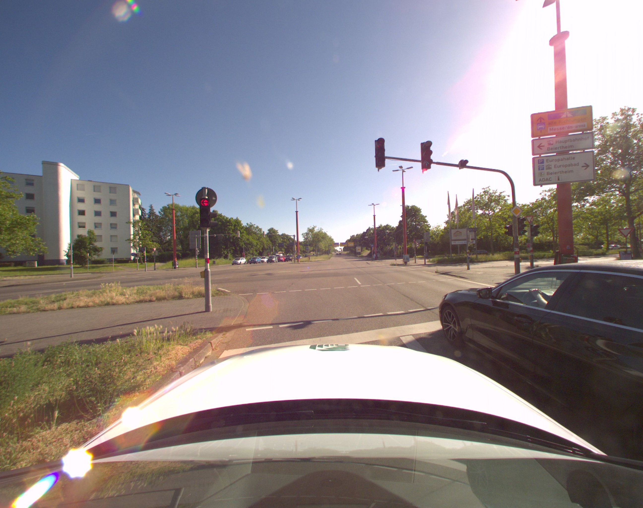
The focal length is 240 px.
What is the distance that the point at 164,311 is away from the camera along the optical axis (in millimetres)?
6983

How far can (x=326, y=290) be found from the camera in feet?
34.1

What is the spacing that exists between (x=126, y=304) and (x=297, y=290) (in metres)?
6.16

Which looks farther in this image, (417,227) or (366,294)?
(417,227)

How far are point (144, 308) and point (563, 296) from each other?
378 inches

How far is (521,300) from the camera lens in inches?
120

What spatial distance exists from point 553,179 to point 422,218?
59756 mm

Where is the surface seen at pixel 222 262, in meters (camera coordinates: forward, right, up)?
(64.23, -27.54, -2.54)

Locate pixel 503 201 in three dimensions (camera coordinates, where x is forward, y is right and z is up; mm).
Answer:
(34547, 25474, 7273)

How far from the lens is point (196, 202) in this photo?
6908 mm

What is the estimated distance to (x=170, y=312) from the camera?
22.4 ft

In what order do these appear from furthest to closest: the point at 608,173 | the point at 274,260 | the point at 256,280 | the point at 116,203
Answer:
the point at 116,203 > the point at 274,260 > the point at 608,173 > the point at 256,280

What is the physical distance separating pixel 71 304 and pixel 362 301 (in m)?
9.90

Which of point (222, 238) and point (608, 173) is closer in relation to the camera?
point (608, 173)

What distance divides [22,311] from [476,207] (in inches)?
1777

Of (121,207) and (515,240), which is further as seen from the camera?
(515,240)

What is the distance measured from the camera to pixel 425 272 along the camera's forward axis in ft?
59.4

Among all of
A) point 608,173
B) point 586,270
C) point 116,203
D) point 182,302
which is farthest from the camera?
point 116,203

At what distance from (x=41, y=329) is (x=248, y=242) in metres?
72.7

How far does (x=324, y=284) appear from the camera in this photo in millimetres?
12339

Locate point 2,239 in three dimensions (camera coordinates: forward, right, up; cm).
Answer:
(3185, -4289, 169)

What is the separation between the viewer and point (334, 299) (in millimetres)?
8360

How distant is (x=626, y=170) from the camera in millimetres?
20634
